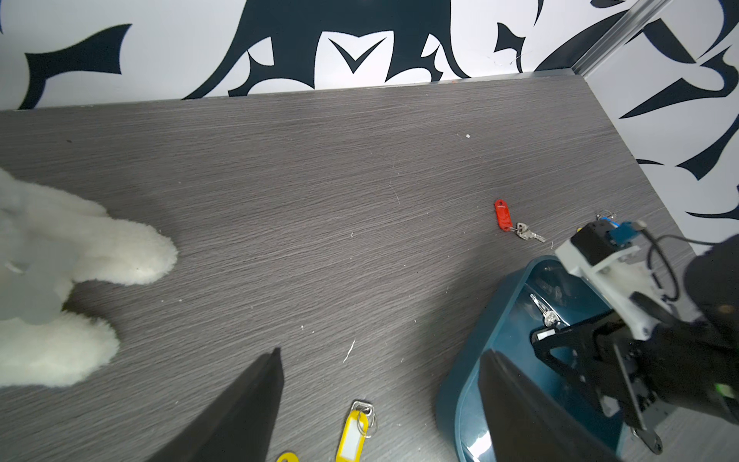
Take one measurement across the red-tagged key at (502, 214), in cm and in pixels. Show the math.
Actual size ≈ 5.0 cm
Edge pixels: (499, 199), (507, 231)
Size in pixels = √((507 - 499)² + (231 - 199)²) = 33 px
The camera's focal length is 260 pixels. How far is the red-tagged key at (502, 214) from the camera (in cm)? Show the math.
Depth = focal length × actual size / size in pixels = 260 × 5.0 / 33 = 39.4 cm
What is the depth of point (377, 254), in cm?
33.1
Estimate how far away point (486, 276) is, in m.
0.360
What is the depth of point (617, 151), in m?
0.564
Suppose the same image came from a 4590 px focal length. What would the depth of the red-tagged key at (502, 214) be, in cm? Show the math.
Depth = focal length × actual size / size in pixels = 4590 × 5.0 / 33 = 695.5 cm
